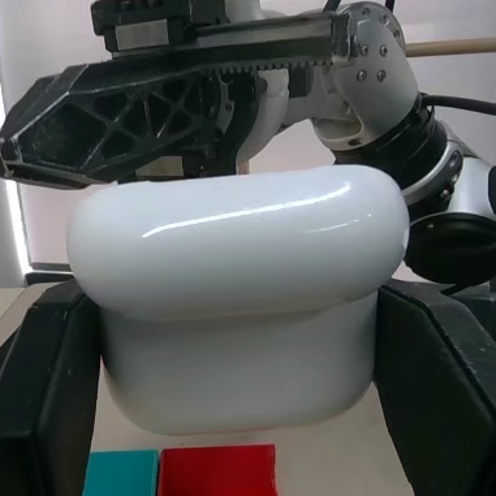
the on-screen vertical direction for getting the small label to the red tray seen at column 193, row 477 is down
Considering only the image's vertical axis, the way the small label lies from the smooth white rounded plastic case seen at column 233, row 285 is up.
the red tray seen at column 193, row 477 is the destination; in depth from the camera, the small label goes farther
The direction the small label must move sideways to be horizontally centred in the image is right.
Left/right direction to push the small label to the smooth white rounded plastic case seen at column 233, row 285: right.
The depth of the smooth white rounded plastic case seen at column 233, row 285 relative to the red tray seen at column 193, row 477, from the camera's perspective: closer.
